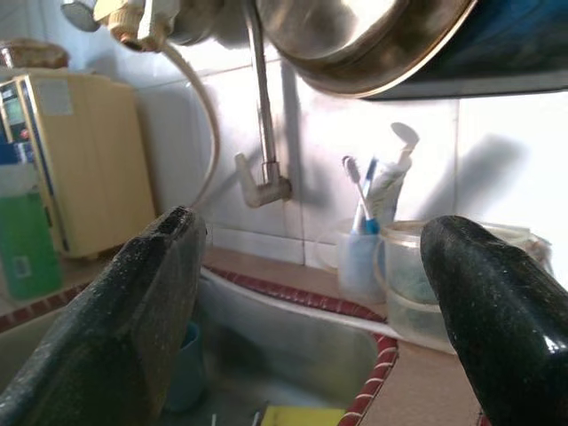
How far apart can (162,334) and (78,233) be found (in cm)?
54.8

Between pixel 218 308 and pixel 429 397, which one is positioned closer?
pixel 429 397

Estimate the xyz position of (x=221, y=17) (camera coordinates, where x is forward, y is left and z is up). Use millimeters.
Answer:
(494, 89, 264)

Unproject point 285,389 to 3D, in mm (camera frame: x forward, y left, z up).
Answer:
(446, 1, -228)

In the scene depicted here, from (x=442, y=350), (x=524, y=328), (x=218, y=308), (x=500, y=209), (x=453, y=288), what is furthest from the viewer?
(x=218, y=308)

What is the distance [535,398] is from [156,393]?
0.07 metres

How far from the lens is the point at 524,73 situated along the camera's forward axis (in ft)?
0.94

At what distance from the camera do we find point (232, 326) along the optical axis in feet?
1.58

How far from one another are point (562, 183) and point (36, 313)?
0.59m

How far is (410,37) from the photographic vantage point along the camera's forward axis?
0.30m

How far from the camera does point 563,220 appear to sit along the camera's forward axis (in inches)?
10.10

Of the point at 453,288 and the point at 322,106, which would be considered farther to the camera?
the point at 322,106

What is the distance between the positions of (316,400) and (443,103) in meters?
0.36

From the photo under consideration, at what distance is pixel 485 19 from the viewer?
277 millimetres

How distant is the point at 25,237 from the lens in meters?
0.45

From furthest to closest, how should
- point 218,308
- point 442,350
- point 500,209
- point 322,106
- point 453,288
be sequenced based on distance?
point 218,308, point 322,106, point 500,209, point 442,350, point 453,288

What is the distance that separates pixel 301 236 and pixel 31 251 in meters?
0.35

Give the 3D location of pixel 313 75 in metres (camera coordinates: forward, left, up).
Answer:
(0.383, -0.030, 0.141)

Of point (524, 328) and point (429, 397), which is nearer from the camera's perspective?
point (524, 328)

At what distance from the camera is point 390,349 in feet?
1.02

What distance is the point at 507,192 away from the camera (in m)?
0.34

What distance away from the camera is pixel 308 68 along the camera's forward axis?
0.38 m

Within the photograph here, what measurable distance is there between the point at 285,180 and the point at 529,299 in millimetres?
429
